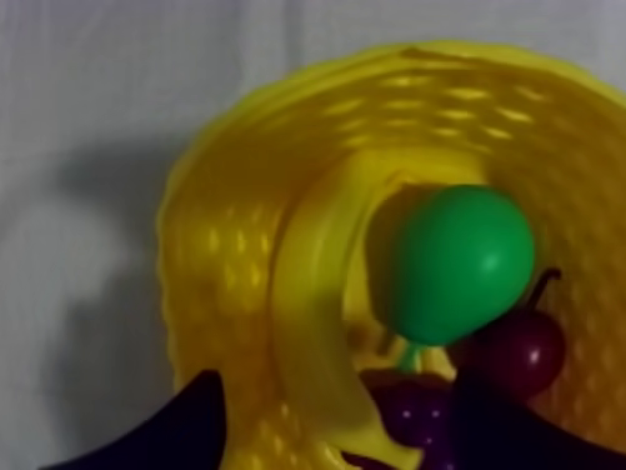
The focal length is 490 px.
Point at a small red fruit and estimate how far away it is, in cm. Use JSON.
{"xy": [525, 353], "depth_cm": 22.2}
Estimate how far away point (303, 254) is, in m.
0.246
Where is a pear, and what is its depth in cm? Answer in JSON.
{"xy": [459, 263], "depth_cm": 21.7}
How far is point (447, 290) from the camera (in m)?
0.220
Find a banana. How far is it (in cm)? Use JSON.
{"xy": [309, 313], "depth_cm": 24.5}
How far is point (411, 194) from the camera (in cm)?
25.2
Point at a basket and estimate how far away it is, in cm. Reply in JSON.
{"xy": [582, 150], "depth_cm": 18.2}
